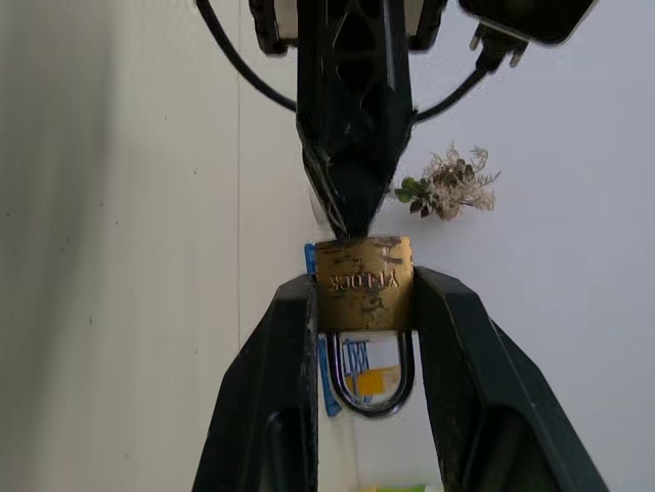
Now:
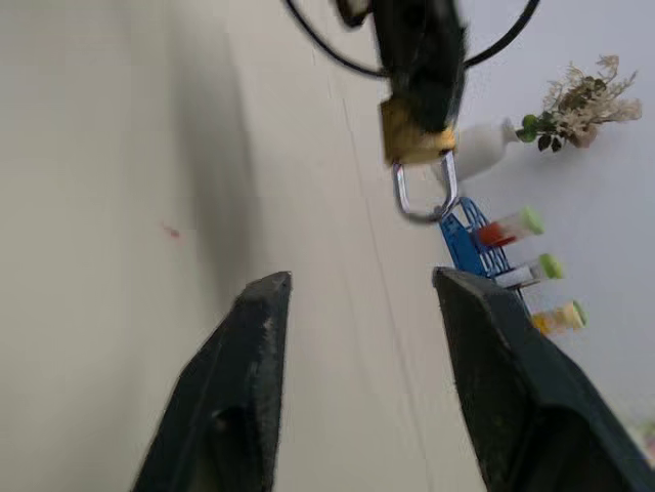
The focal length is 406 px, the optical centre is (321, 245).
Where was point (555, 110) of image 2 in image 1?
[431, 180]
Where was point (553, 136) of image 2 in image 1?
[424, 204]
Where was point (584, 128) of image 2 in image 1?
[451, 205]
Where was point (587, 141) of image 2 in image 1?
[450, 216]
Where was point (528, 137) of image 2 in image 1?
[404, 198]
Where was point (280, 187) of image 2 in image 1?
[140, 200]
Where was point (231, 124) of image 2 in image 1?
[90, 103]
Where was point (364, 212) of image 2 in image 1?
[236, 244]
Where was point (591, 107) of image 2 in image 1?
[460, 188]
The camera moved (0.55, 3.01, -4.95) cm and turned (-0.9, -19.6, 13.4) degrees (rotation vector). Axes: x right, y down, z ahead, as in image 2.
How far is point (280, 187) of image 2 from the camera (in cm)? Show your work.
Match in image 1: (140, 200)
Lens distortion: small
Corrected for the turn = (140, 200) rotated by (0.9, 19.6, -13.4) degrees = (283, 222)
Shift in y = 222 − 187 = 35 px
Pixels from centre = 222 − 245 = -23 px
Depth = (focal length × move down − pixels from centre × move ahead) ÷ shift = (406 × 3.01 − (-23) × (-4.95)) ÷ 35 = (1222.06 − 113.85) ÷ 35 = 1108.21 ÷ 35 = 31.7 cm
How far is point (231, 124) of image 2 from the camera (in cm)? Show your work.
Match in image 1: (90, 103)
Lens distortion: small
Corrected for the turn = (90, 103) rotated by (0.9, 19.6, -13.4) degrees = (225, 150)
Shift in y = 150 − 124 = 26 px
Pixels from centre = 150 − 245 = -95 px
Depth = (focal length × move down − pixels from centre × move ahead) ÷ shift = (406 × 3.01 − (-95) × (-4.95)) ÷ 26 = (1222.06 − 470.25) ÷ 26 = 751.81 ÷ 26 = 28.9 cm
